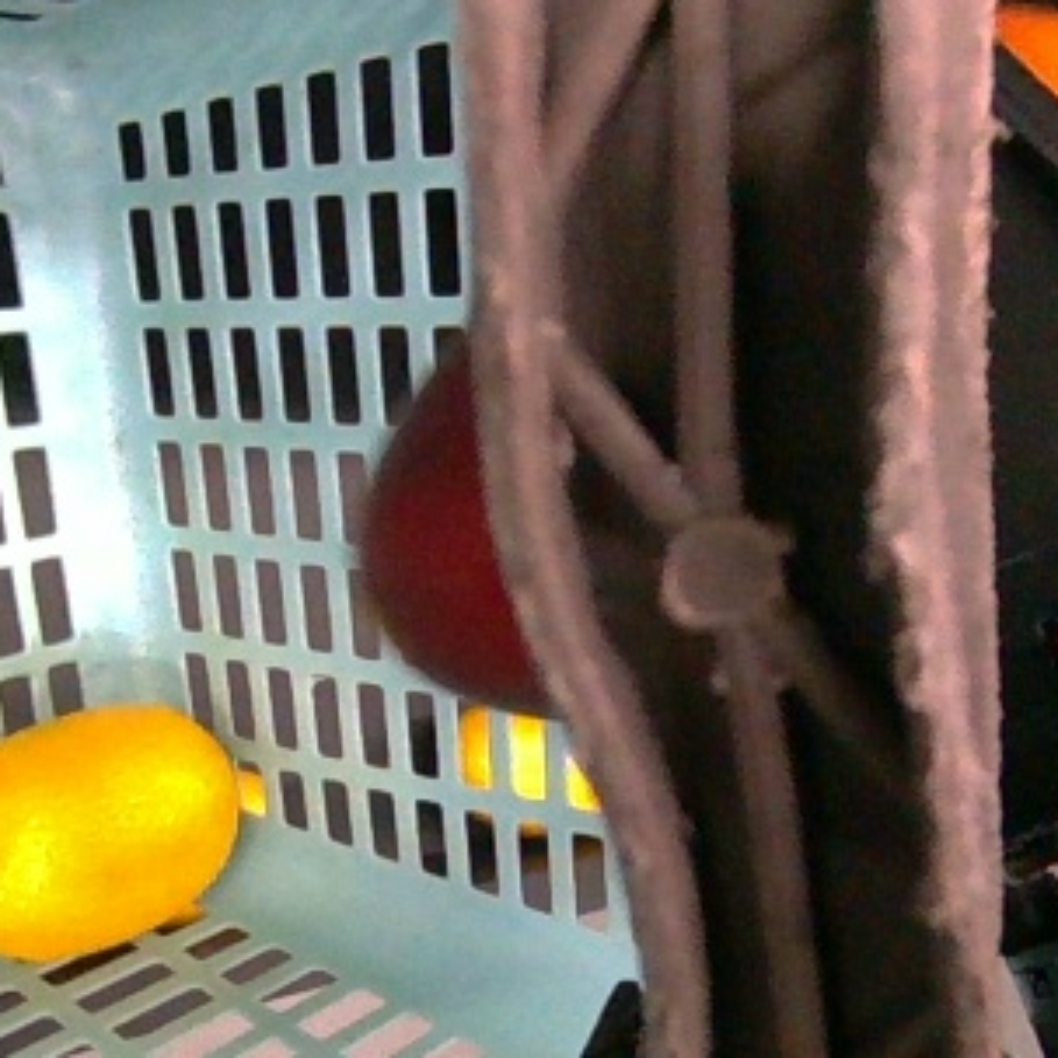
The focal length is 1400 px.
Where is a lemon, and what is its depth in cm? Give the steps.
Position in the image: (89, 825)
Edges: (41, 727), (113, 942)
Size in pixels = sqrt((113 - 41)^2 + (942 - 727)^2) = 227 px
Physical size ≈ 5.4 cm
Depth = focal length * physical size / size in pixels = 1400 * 5.4 / 227 = 33.3 cm
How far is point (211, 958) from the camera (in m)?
0.338
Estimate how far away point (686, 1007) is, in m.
0.070
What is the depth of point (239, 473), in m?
0.327
